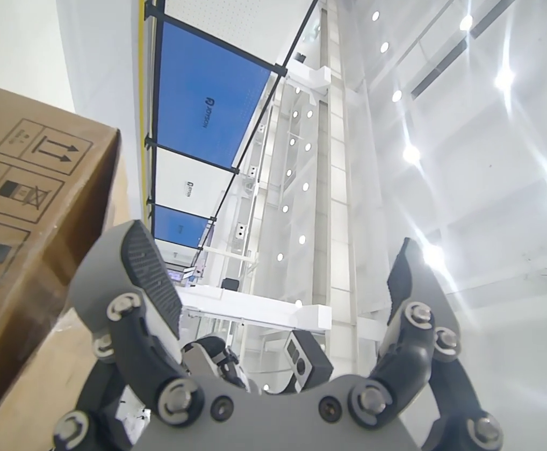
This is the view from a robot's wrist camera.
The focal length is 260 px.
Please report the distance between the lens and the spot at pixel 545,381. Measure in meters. 2.485 m
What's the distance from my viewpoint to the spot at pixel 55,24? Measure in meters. 0.297 m
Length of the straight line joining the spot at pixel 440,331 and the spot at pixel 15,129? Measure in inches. 10.2 in
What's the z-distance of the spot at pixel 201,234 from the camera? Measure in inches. 180.4 in
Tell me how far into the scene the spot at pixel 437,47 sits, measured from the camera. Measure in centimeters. 436.5 cm
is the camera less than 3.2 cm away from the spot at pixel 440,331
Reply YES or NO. NO
